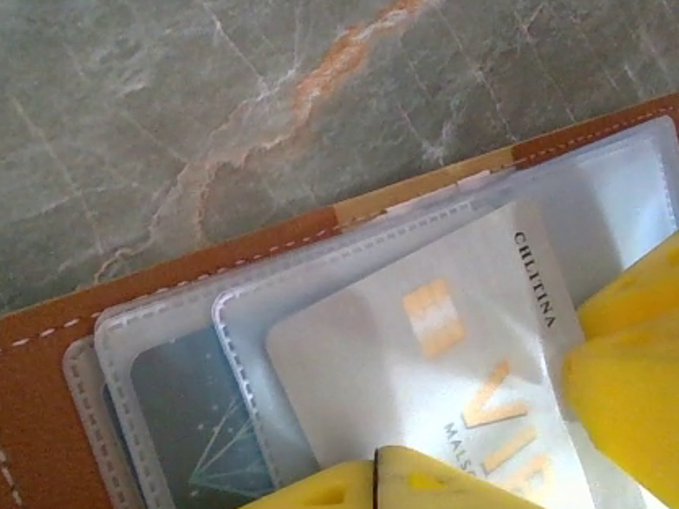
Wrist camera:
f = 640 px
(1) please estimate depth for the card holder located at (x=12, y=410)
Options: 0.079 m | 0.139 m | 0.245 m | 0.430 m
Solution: 0.079 m
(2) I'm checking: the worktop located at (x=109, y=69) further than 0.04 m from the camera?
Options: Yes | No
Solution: Yes
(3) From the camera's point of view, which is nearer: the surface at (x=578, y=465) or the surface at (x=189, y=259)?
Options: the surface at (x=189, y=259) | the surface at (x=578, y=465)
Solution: the surface at (x=189, y=259)
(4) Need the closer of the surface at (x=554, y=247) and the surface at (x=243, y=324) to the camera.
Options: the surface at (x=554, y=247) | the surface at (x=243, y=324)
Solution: the surface at (x=243, y=324)
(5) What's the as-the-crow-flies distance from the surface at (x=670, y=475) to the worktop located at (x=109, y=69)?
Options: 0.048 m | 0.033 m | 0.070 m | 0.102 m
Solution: 0.102 m
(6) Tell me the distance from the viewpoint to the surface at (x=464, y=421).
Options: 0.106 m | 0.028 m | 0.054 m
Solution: 0.106 m
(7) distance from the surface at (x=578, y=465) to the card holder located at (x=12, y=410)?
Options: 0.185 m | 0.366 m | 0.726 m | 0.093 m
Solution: 0.093 m
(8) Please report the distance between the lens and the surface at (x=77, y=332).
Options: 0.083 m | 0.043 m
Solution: 0.083 m
